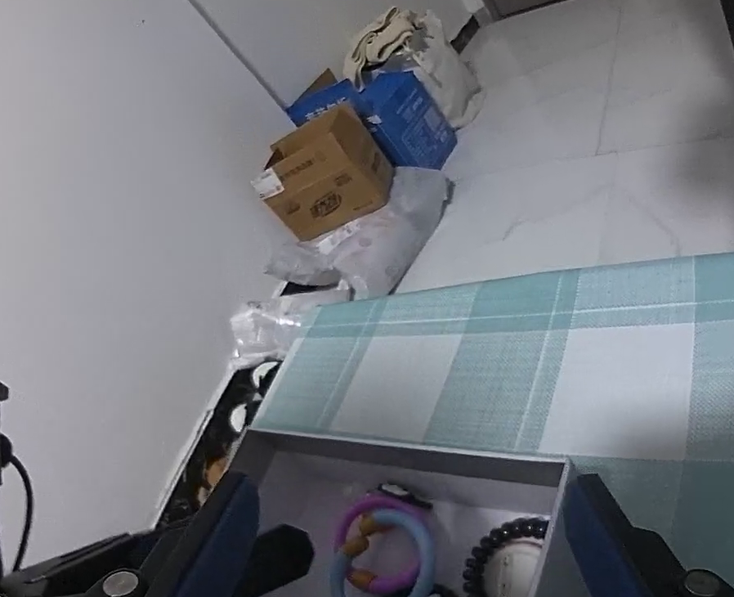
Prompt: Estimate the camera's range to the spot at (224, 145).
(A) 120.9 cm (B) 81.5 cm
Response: (A) 120.9 cm

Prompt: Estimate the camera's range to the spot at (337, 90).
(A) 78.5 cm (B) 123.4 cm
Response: (B) 123.4 cm

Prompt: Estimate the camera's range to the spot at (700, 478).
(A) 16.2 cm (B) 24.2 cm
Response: (A) 16.2 cm

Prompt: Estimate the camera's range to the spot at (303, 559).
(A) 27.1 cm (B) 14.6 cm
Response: (B) 14.6 cm

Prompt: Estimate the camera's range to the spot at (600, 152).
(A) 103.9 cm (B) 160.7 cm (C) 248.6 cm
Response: (A) 103.9 cm

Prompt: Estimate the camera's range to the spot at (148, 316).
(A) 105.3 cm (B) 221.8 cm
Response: (A) 105.3 cm

